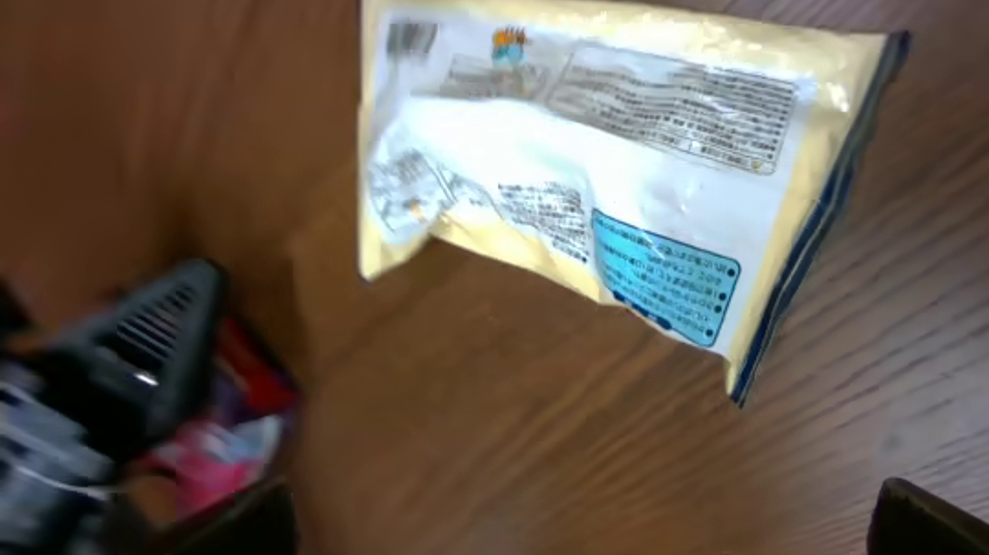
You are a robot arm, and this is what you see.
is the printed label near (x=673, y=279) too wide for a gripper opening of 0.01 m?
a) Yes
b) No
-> a)
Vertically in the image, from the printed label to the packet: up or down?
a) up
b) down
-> a)
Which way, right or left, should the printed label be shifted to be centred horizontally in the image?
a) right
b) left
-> b)
